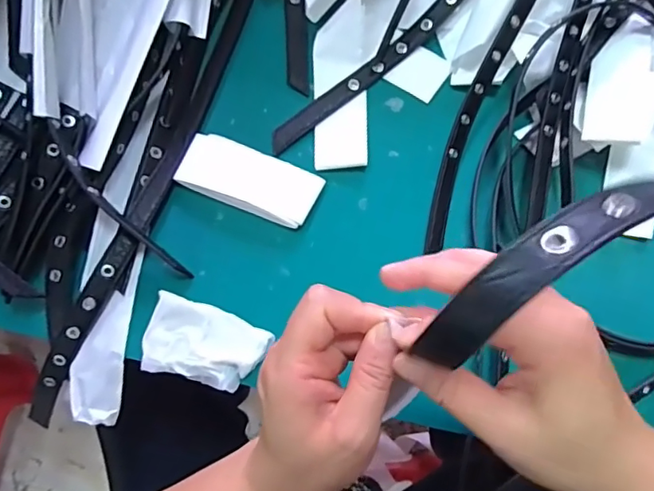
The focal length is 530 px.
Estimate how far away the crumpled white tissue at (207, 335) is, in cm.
43.6
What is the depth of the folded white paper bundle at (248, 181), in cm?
45.5
